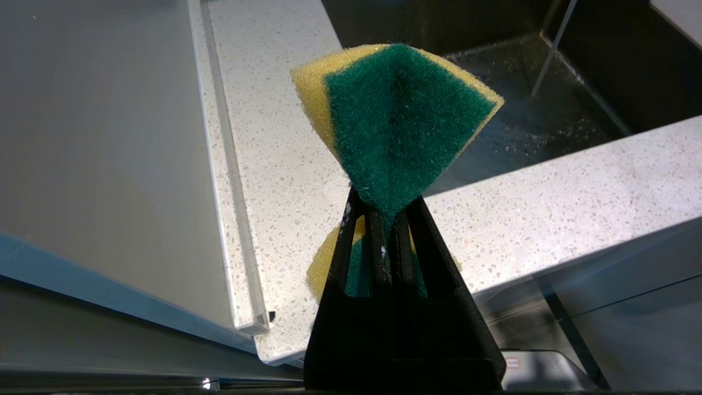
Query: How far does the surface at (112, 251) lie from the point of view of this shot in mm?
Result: About 145 millimeters from the camera.
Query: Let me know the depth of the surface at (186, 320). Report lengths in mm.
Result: Approximately 195 millimeters.
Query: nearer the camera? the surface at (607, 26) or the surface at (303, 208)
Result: The surface at (303, 208) is closer.
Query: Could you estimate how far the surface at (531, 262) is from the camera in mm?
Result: I'd say 309 millimeters.
